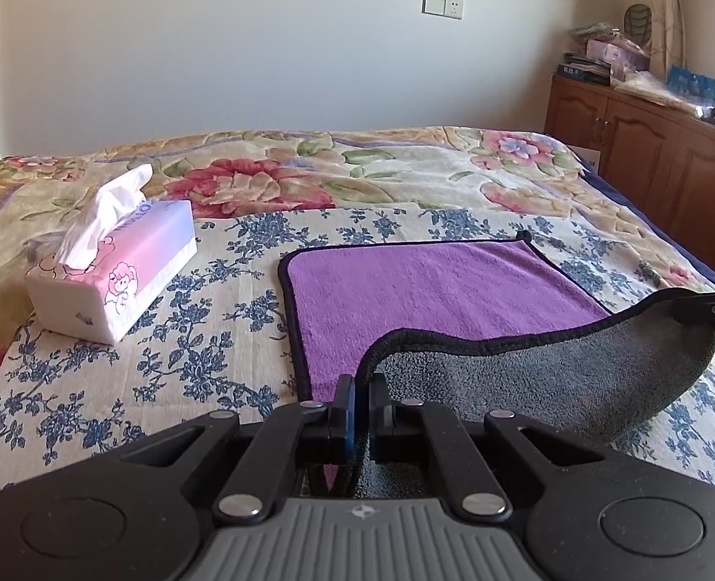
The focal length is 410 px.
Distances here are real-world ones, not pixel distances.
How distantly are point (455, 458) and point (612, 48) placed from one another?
1.805m

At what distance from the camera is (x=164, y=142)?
0.748 metres

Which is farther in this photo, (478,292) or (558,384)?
(478,292)

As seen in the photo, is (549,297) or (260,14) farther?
(260,14)

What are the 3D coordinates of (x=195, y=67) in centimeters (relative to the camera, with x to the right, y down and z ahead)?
(-60.0, -81.4, 127.1)

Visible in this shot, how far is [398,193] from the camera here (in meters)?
0.613

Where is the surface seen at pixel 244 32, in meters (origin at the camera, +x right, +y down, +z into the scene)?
(-0.410, -0.927, 1.236)

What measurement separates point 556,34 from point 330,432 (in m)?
1.958

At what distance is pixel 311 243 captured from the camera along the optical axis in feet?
1.376

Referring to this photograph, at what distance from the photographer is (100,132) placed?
1302 millimetres

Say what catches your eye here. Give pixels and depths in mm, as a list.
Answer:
- floral bedspread (194, 348): 270 mm
- purple towel (438, 286): 350 mm

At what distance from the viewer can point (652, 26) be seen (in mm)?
1076

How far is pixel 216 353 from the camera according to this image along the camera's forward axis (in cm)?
26.8

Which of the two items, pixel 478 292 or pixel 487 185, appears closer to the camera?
pixel 478 292

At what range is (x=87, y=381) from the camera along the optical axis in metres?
0.229

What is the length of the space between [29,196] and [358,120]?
1254mm

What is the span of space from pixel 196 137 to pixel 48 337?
0.616 meters

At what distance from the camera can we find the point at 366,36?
4.372ft
